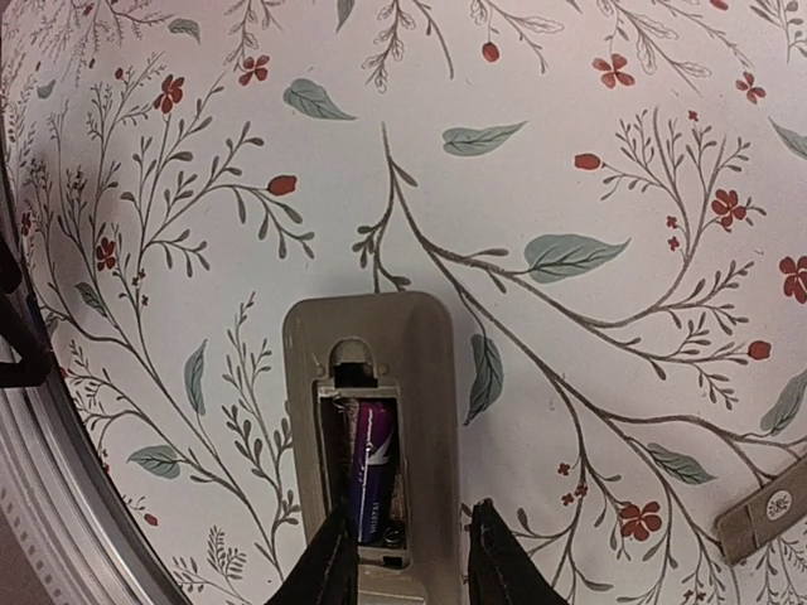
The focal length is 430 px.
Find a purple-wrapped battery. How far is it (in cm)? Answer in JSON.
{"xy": [373, 450], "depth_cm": 11.0}
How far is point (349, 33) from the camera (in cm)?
13.8
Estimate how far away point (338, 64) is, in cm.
13.8
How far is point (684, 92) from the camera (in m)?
0.111
